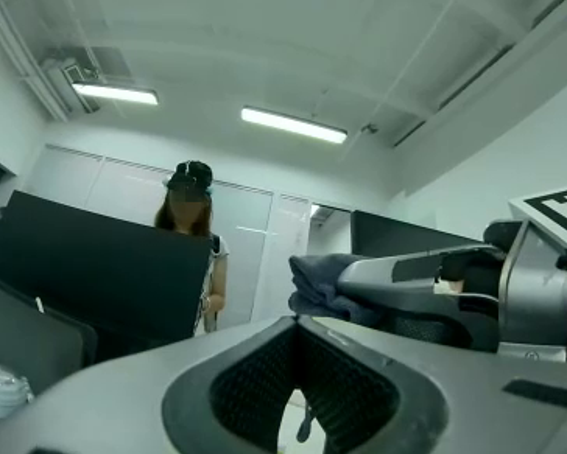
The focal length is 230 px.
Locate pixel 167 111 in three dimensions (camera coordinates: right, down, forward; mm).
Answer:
(-1713, -1661, 2979)

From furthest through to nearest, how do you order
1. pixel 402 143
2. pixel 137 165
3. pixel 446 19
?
pixel 402 143 → pixel 137 165 → pixel 446 19

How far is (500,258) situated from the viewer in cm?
9.5

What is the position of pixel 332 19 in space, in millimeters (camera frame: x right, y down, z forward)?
(479, -2047, 1772)

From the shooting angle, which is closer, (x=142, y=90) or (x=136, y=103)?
(x=142, y=90)

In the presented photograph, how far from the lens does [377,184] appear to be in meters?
3.28

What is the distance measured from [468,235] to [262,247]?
2134mm

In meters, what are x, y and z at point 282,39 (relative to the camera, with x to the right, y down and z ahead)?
(-0.021, -2.039, 2.091)

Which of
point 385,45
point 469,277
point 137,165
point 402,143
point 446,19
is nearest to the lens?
point 469,277

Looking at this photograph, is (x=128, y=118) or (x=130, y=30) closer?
(x=130, y=30)

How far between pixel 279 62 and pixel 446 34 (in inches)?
71.60

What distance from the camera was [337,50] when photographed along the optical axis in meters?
2.12

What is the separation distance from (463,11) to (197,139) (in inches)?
134.59

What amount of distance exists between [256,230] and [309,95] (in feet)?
6.30

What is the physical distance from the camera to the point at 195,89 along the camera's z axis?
117.35 inches

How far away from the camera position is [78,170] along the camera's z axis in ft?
8.33

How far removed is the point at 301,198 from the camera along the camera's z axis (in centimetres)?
299.6

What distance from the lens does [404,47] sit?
1894mm

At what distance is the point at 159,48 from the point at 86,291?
9.746 feet

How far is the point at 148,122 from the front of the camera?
2890mm

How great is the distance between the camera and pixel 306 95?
282.9 centimetres

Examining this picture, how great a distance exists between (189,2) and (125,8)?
0.82m

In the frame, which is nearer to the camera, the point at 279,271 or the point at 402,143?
the point at 279,271
